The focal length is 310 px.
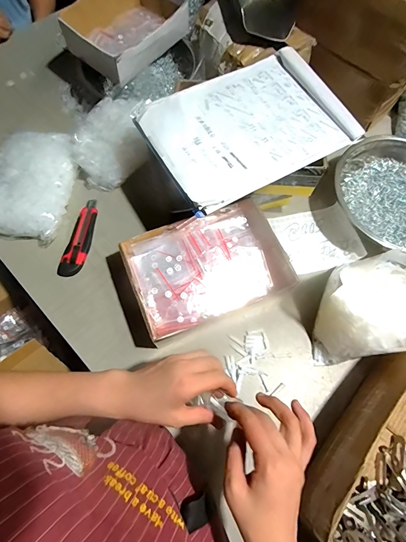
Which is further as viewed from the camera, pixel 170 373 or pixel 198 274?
pixel 198 274

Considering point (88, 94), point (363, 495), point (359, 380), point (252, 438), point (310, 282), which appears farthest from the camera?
point (88, 94)

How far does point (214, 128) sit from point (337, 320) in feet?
1.17

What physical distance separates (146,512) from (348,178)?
63.2 centimetres

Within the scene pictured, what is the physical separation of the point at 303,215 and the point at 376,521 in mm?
498

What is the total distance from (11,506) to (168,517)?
130mm

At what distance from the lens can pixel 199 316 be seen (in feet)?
1.64

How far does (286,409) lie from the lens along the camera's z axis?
0.36 meters

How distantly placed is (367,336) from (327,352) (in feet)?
0.28

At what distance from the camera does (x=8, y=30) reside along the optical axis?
73.7 cm

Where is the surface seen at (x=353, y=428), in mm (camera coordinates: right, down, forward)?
(211, 220, 433)

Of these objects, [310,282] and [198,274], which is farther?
[310,282]

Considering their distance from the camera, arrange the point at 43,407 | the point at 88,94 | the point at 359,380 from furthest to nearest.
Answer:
1. the point at 88,94
2. the point at 359,380
3. the point at 43,407

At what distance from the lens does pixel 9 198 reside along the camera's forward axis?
1.791ft

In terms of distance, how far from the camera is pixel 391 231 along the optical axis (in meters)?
0.59

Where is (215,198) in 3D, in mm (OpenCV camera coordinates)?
(18, -102, 436)

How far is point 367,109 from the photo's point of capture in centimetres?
64.3

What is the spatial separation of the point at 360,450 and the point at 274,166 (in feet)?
1.29

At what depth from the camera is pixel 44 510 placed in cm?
21.1

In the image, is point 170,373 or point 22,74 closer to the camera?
point 170,373

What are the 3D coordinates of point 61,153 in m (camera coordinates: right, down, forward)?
(-0.271, -0.225, 0.593)

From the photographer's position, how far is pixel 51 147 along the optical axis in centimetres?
58.9

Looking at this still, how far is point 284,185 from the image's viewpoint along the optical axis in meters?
0.52
